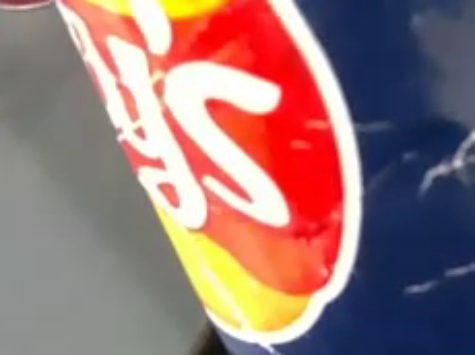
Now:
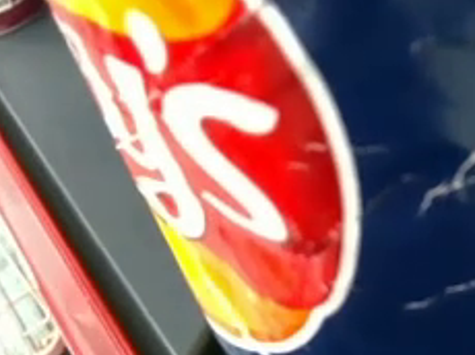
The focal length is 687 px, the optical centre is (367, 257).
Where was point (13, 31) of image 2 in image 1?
out of view
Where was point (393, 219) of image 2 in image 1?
on the gripper
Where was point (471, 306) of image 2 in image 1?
on the gripper
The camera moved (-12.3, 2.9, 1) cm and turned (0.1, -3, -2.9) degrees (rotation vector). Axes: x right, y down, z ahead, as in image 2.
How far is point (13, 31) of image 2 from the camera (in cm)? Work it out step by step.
Match in image 1: out of view, so can't triangulate
Depth by eye ≈ 38.1 cm
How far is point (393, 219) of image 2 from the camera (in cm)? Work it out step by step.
Match in image 1: it moves with the camera, so can't triangulate
Depth by eye ≈ 5.0 cm
